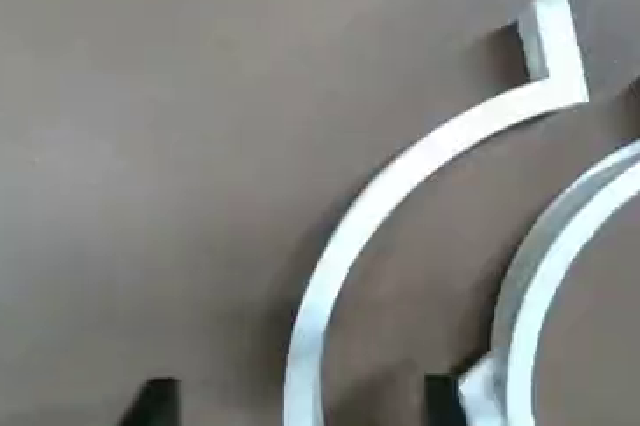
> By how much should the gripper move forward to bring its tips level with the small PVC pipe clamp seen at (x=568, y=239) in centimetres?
1.1
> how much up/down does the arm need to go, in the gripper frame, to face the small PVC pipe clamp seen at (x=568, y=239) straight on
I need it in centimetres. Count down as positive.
-3.5
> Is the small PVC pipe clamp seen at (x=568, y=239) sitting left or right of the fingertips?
right
